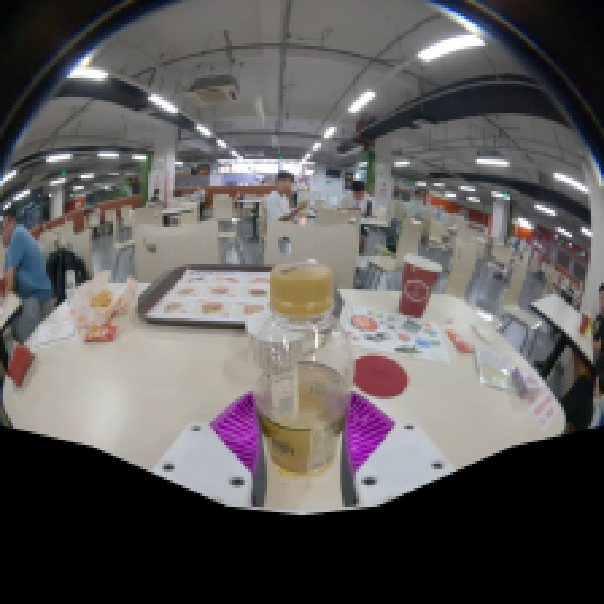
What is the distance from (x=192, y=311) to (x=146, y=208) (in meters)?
2.244

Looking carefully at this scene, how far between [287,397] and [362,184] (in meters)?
2.950

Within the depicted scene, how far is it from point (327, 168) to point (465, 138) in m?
4.519

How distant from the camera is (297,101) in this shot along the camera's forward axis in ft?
12.719

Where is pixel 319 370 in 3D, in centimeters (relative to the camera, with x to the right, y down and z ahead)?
(0.7, 2.9, 9.3)

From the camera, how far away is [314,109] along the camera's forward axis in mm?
4246

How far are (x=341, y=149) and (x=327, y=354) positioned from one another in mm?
7858

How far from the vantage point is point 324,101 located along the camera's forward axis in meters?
3.762

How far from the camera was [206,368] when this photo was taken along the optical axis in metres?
0.302

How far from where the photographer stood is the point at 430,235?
4.107 metres

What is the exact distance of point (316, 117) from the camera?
15.417 feet

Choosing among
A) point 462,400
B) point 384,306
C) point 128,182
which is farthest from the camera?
point 128,182

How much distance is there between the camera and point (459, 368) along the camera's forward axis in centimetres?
33.4

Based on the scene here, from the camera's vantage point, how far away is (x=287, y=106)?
4.180 meters

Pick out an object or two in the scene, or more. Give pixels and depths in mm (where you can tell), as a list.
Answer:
- clear plastic bottle [303,419]
- red cap [381,378]: 313 mm
- white round table [163,378]: 267 mm
- red cup [416,284]: 456 mm
- clear cup [500,365]
- dark tray [200,297]: 476 mm

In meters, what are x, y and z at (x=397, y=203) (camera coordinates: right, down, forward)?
(2.556, -2.637, 5.648)

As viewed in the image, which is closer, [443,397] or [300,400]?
[300,400]

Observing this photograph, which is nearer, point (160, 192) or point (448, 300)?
point (448, 300)
